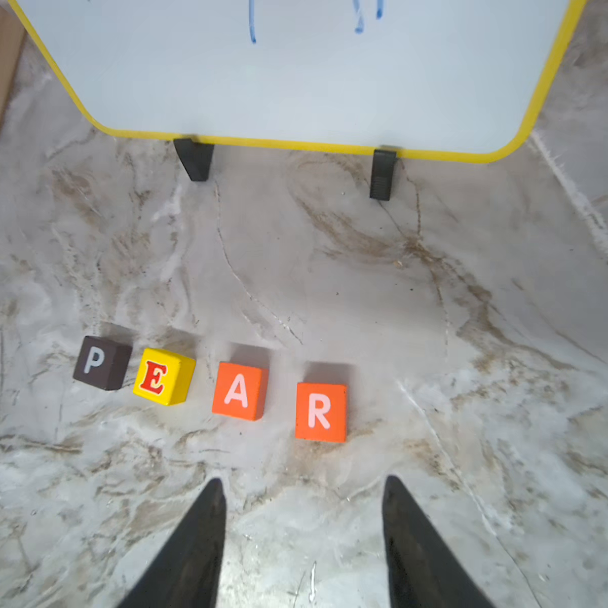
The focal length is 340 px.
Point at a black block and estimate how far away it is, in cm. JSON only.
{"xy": [100, 366], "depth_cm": 23.5}
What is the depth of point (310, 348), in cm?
22.0
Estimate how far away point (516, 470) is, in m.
0.183
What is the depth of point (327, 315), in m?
0.221
